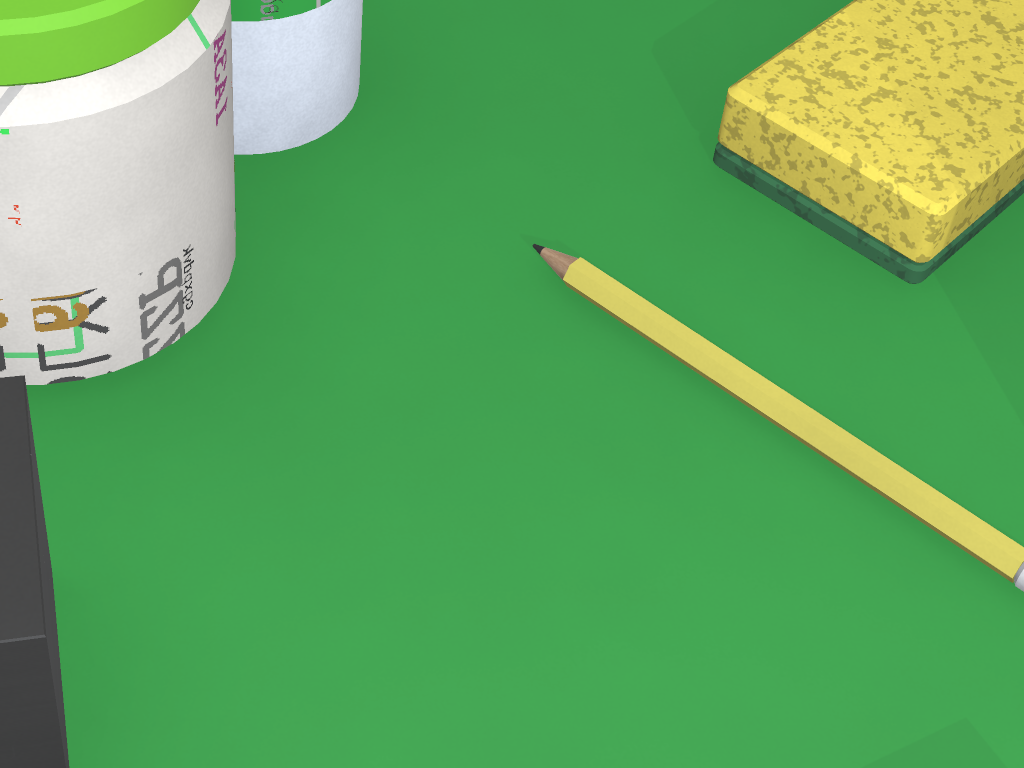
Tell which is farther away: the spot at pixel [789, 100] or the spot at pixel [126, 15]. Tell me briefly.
The spot at pixel [789, 100] is the more distant one.
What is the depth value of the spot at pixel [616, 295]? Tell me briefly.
Looks like 43.5 centimeters.
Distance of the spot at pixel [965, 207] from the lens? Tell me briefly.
Somewhere near 45.0 centimeters.
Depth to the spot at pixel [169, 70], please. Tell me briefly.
Maybe 36.5 centimeters.
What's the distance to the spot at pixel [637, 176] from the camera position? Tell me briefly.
47.6 centimeters, roughly.
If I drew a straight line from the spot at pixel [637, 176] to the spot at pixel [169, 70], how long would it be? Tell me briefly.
roughly 14.8 centimeters
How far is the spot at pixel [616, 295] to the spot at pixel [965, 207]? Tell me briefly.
I'd say 8.8 centimeters.
